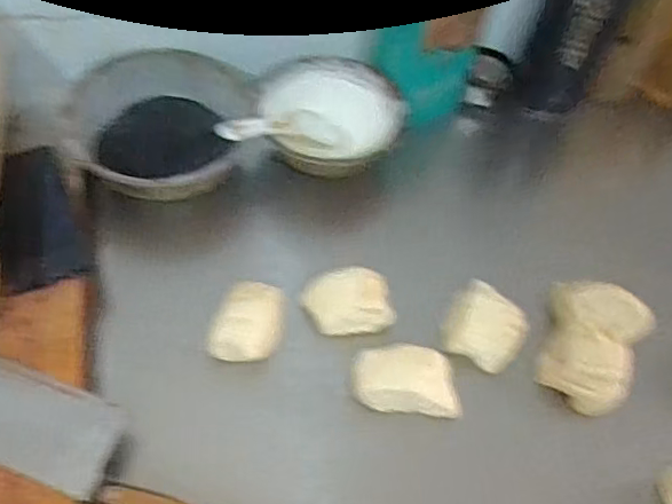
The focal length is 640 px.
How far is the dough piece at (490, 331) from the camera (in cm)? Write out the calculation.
Edge pixels: (448, 307), (522, 346)
Actual size ≈ 7.7 cm
Apparent size = sqrt((522 - 448)^2 + (346 - 307)^2) = 84 px
Depth = focal length * actual size / apparent size = 640 * 7.7 / 84 = 58.7 cm
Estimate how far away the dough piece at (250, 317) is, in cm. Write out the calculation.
Edge pixels: (246, 281), (246, 362)
Actual size ≈ 7.3 cm
Apparent size = 362 - 281 = 81 px
Depth = focal length * actual size / apparent size = 640 * 7.3 / 81 = 57.7 cm
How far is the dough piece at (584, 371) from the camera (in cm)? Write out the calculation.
Edge pixels: (537, 355), (629, 393)
Actual size ≈ 8.9 cm
Apparent size = sqrt((629 - 537)^2 + (393 - 355)^2) = 100 px
Depth = focal length * actual size / apparent size = 640 * 8.9 / 100 = 57.0 cm
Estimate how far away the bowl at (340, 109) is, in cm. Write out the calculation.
Edge pixels: (255, 114), (405, 114)
Actual size ≈ 16.7 cm
Apparent size = 405 - 255 = 150 px
Depth = focal length * actual size / apparent size = 640 * 16.7 / 150 = 71.3 cm
